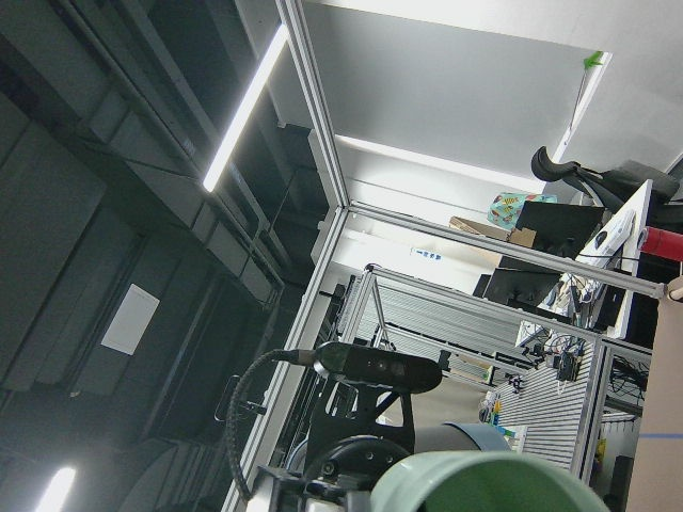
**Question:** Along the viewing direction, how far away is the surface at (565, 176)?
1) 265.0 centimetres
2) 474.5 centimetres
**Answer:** 1

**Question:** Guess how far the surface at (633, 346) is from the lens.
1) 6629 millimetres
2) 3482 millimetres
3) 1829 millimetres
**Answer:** 3

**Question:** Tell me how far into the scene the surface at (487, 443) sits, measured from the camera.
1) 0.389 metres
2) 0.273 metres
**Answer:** 1

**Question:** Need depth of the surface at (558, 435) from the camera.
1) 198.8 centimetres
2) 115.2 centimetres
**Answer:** 1

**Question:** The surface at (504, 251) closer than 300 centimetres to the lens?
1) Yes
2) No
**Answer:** 1

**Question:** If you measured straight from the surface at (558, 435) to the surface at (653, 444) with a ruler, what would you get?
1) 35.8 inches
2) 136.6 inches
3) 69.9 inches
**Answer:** 1

